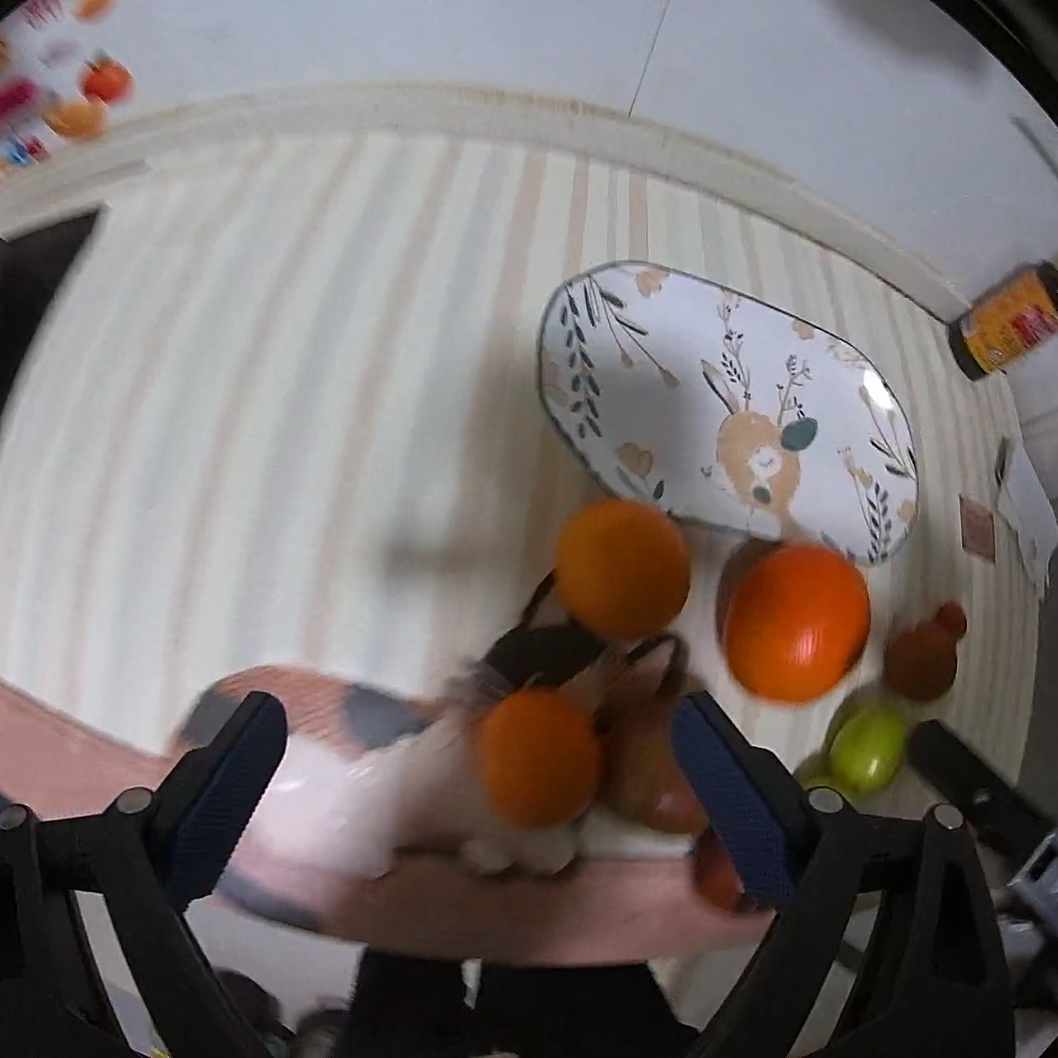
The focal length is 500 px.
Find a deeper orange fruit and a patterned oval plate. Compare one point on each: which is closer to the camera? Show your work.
Deeper orange fruit: at (619, 556), depth ≈ 19.4 cm
Patterned oval plate: at (706, 402), depth ≈ 25.7 cm
Compare the depths: 19.4 < 25.7
Closer to the camera: deeper orange fruit
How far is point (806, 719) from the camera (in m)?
0.237
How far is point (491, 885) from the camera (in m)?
0.218
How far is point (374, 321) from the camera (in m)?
0.264
